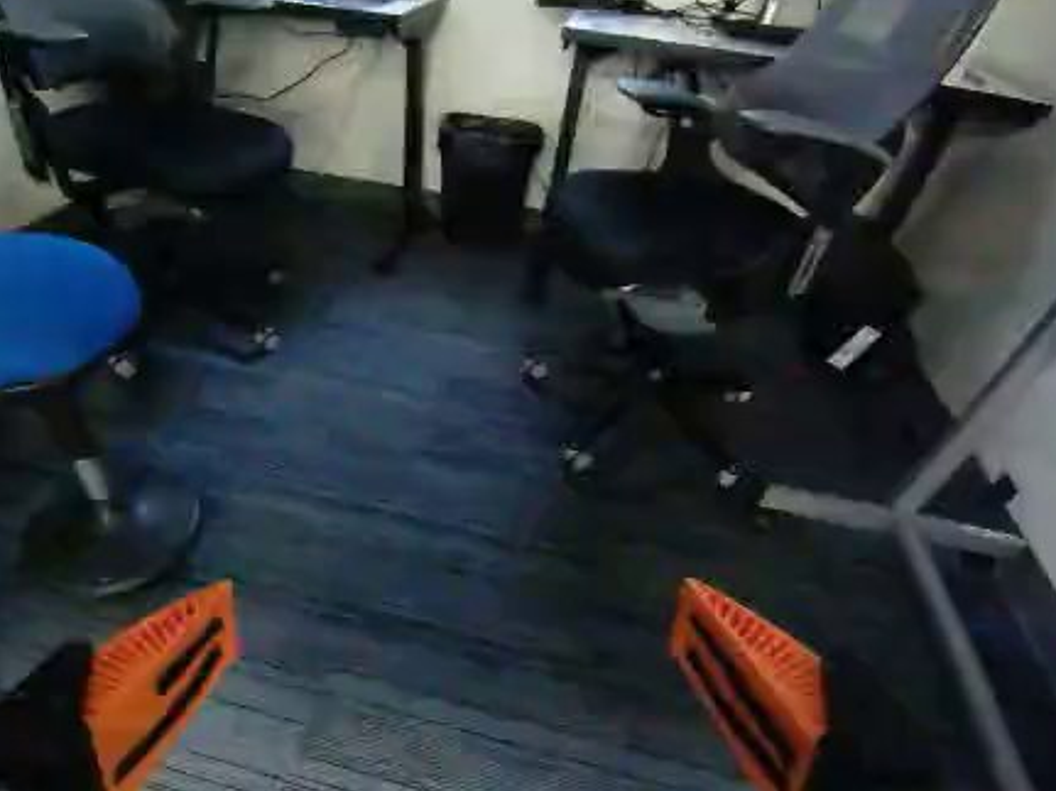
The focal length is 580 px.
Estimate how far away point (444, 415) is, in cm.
152.7
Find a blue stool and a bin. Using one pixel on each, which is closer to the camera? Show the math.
Blue stool: pixel (6, 309), depth: about 75.7 cm
Bin: pixel (488, 175), depth: about 209.8 cm
Depths: 75.7 < 209.8
Answer: blue stool
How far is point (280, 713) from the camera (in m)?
0.954
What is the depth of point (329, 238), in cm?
222.9
